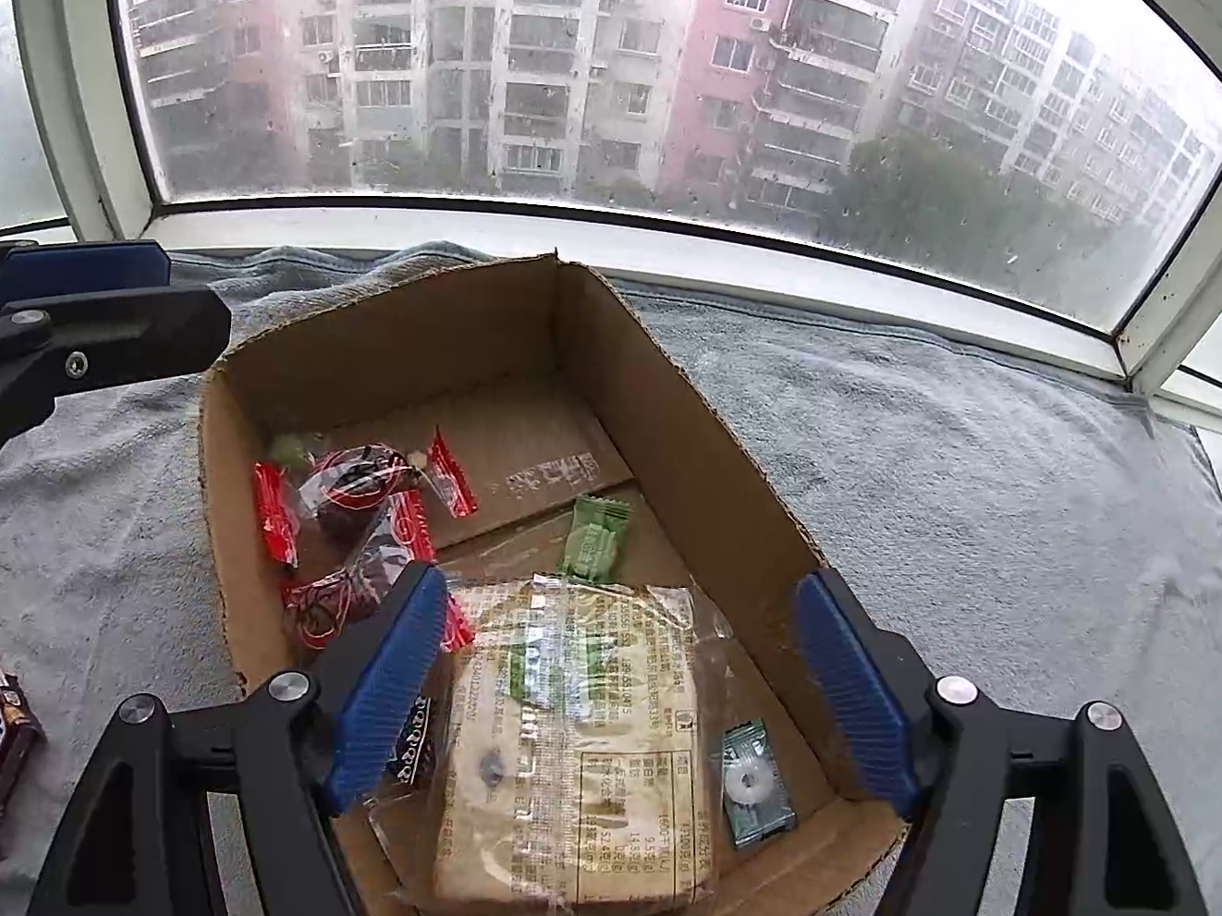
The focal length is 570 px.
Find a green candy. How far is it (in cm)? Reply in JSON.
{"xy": [596, 539], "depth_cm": 22.0}
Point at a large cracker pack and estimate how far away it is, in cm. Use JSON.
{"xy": [578, 756], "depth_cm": 13.7}
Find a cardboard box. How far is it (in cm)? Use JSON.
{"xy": [707, 433], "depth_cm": 20.0}
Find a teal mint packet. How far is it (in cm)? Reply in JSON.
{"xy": [753, 784], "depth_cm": 16.6}
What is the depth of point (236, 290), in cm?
28.5
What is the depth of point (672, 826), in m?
0.13
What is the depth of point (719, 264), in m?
0.34
